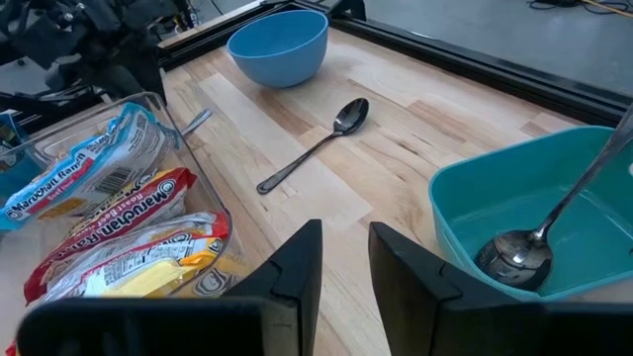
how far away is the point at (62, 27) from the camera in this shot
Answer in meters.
0.308 meters
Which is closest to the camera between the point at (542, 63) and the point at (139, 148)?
The point at (139, 148)
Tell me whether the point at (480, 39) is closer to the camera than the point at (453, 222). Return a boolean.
False
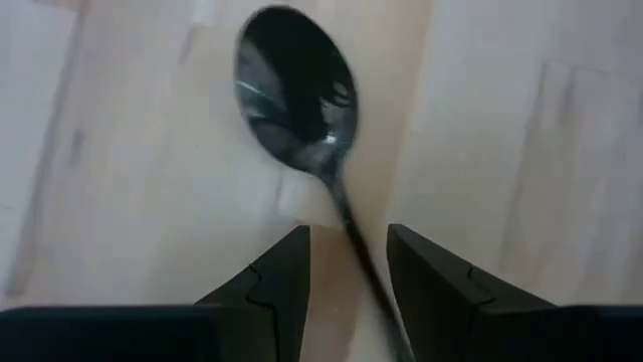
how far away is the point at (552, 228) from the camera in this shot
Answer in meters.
0.116 meters
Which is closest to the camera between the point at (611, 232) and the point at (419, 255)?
The point at (419, 255)
